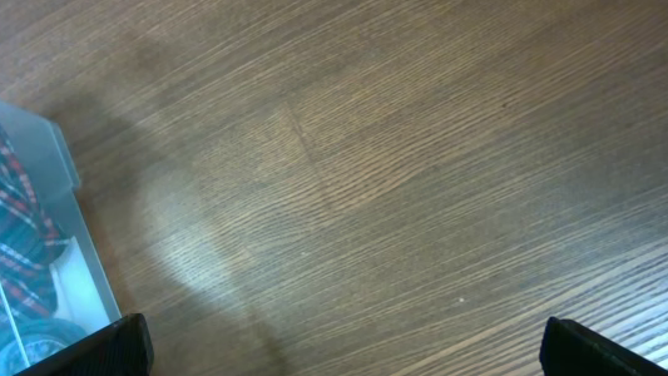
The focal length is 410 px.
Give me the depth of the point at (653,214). Depth: 0.265 m.
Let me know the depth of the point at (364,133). Estimated at 0.309 m.
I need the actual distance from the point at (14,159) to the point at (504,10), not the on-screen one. 0.376 m or so.
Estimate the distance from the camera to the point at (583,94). Looks like 0.279 m.
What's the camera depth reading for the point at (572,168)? Around 0.278 m.
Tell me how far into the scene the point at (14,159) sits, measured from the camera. 0.306 m from the camera.
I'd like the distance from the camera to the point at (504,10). 0.294 m or so.
